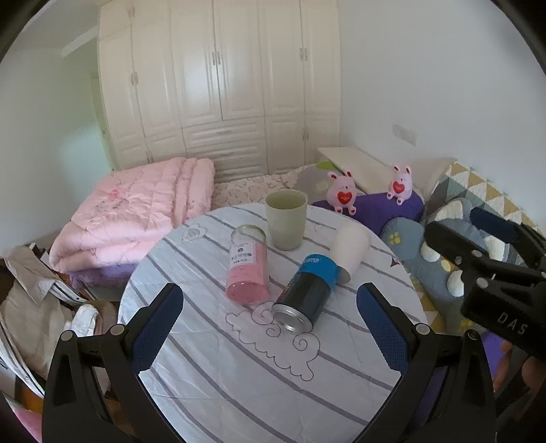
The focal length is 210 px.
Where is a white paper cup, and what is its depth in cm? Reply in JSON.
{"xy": [349, 246], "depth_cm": 33.6}
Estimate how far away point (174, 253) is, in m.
0.422
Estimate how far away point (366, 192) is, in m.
1.110
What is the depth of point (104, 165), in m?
2.406
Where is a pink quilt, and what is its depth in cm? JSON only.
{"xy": [137, 211], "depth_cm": 89.5}
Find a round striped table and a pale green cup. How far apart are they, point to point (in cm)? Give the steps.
Round striped table: pixel (212, 358), depth ≈ 24.4 cm
Pale green cup: pixel (286, 219), depth ≈ 36.6 cm
Offset in the image plane ≈ 22.5 cm
Depth offset = 36.6 - 24.4 = 12.2 cm
Distance = √(offset in the image plane² + depth offset²) = √(22.5² + 12.2²) = 25.6 cm
